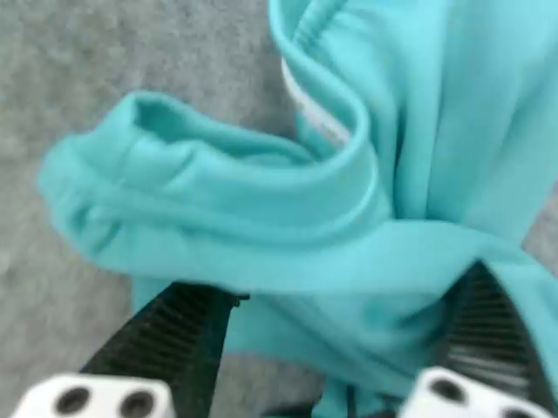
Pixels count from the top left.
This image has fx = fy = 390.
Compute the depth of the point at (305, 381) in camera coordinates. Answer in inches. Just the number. 6.2
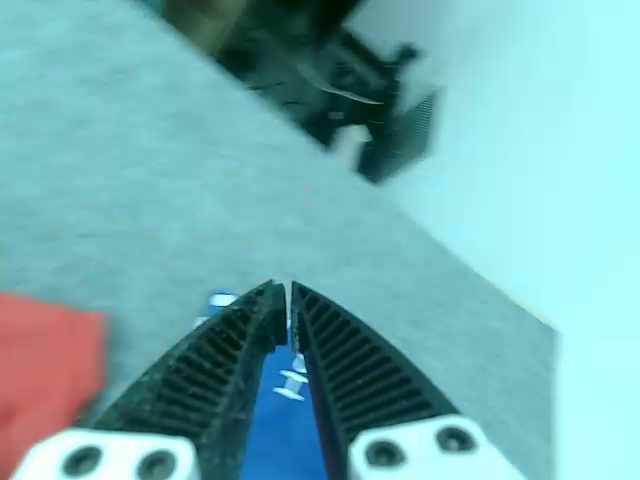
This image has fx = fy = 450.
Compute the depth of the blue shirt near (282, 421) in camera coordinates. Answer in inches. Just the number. 12.6
